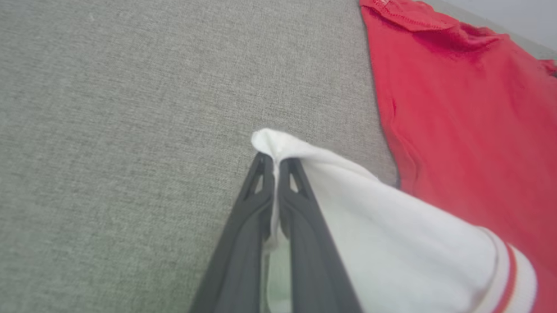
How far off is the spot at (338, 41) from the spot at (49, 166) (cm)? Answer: 20.3
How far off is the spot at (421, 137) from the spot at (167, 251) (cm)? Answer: 16.8
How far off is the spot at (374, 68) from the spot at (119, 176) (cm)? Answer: 18.3
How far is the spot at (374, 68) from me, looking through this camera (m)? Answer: 0.204
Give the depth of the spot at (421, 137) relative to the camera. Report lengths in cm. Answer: 18.5
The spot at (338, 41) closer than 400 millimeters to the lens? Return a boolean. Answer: true
